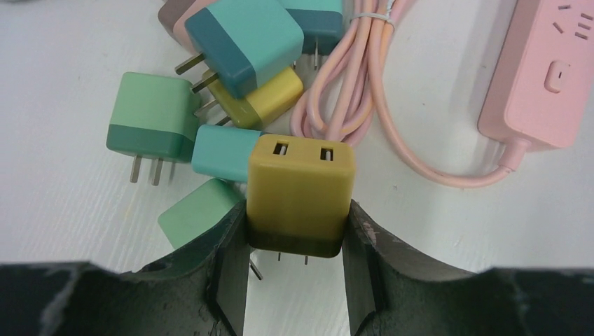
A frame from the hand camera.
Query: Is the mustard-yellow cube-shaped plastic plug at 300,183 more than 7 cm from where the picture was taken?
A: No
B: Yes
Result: B
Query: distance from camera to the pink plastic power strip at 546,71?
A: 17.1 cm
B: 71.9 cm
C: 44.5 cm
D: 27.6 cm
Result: A
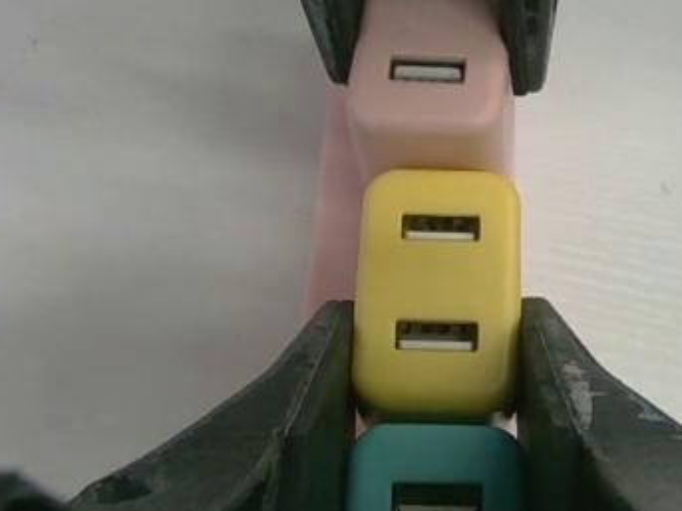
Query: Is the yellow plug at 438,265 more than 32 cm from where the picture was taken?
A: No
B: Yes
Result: A
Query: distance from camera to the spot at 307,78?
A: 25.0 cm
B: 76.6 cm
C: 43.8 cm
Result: A
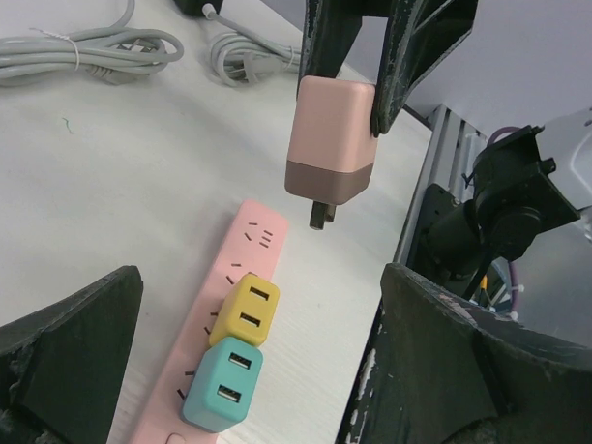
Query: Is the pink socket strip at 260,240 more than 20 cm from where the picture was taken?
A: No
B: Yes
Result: B
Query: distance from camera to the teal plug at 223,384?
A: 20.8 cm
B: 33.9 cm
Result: A
